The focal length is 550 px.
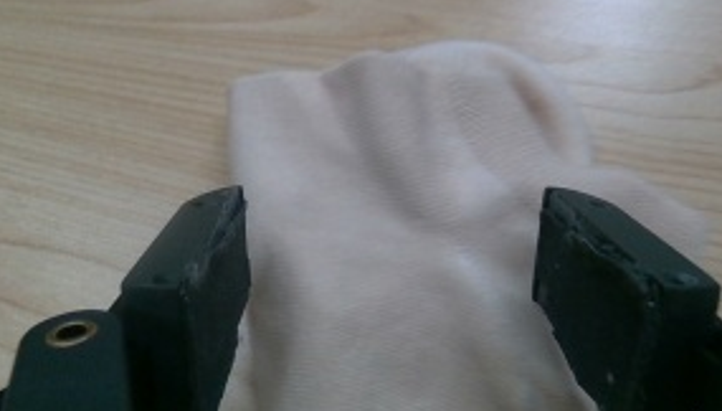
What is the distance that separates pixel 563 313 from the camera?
3.45 inches

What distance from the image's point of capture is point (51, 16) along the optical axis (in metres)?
0.18

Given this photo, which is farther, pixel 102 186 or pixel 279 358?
pixel 102 186

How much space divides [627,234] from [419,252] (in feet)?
0.16

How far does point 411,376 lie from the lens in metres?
0.11

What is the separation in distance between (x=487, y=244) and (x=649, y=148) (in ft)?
0.20

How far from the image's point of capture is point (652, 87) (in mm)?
146

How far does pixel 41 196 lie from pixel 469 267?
109 millimetres

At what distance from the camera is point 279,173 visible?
0.393 feet

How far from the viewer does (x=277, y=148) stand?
128 millimetres

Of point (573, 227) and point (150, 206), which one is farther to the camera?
point (150, 206)

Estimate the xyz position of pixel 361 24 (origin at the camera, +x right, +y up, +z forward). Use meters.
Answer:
(0.000, 0.055, 0.166)

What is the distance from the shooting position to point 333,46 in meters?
0.16

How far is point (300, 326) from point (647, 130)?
98 millimetres

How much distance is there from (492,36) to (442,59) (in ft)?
0.08

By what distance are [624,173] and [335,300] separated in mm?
70

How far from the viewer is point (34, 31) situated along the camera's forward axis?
6.84 inches

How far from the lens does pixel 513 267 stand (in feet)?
0.33

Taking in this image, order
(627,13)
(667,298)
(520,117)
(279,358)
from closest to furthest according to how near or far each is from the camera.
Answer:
(667,298)
(279,358)
(520,117)
(627,13)

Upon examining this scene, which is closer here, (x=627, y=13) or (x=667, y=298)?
(x=667, y=298)

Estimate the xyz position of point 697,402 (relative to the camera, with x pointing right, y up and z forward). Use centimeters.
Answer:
(4.2, -2.5, 7.0)

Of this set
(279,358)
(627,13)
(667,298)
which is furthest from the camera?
(627,13)

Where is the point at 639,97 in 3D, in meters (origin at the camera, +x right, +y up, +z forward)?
(0.073, 0.028, 0.144)
